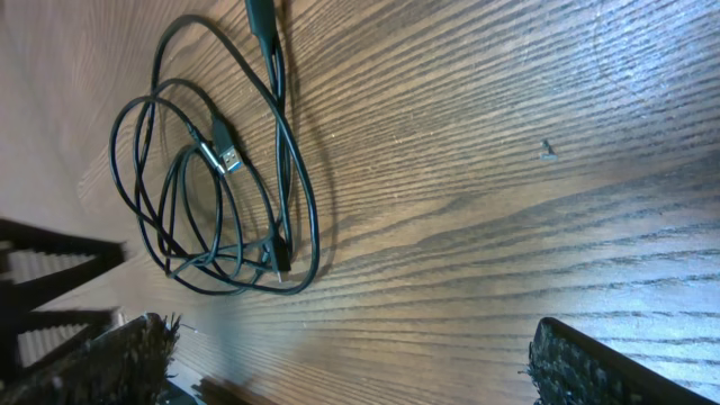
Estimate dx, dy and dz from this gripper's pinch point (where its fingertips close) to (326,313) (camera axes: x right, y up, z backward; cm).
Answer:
(-2.2, -4.6, -16.8)

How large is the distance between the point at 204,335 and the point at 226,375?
0.058 m

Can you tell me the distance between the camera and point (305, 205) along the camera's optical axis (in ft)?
0.793

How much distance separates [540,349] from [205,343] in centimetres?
48.4

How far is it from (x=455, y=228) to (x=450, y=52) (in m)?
0.077

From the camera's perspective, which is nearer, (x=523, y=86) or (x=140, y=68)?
(x=523, y=86)

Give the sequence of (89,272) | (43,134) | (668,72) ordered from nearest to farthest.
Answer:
(668,72) → (89,272) → (43,134)

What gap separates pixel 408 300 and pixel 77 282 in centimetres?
20.1

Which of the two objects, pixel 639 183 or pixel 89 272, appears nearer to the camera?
pixel 639 183

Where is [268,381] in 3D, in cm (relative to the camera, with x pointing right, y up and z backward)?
(-9.1, -18.7, -37.4)

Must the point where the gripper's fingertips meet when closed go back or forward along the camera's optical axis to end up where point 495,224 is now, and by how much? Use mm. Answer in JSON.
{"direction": "forward", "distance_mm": 60}

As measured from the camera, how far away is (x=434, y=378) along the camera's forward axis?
8.18 inches

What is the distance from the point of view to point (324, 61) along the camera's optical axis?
193 millimetres

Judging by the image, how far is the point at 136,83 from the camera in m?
0.380

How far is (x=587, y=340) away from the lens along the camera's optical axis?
0.252 ft

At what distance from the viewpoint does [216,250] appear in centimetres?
34.1

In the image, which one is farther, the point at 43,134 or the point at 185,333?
the point at 43,134

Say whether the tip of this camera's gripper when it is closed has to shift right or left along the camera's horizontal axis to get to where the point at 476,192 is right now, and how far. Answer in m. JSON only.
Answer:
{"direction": "right", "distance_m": 0.051}

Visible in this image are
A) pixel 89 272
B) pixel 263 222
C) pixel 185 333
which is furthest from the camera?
pixel 185 333

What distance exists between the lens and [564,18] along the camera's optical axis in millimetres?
118

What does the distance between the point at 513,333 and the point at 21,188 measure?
96.6 cm

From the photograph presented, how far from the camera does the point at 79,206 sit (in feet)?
2.653

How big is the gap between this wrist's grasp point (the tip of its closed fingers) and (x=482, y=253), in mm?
90

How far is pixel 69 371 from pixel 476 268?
0.148m

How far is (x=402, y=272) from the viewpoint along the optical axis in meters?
0.200

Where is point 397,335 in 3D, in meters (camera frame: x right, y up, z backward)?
(0.024, -0.081, -0.218)

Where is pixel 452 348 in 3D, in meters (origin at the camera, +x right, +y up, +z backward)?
(0.050, -0.078, -0.192)
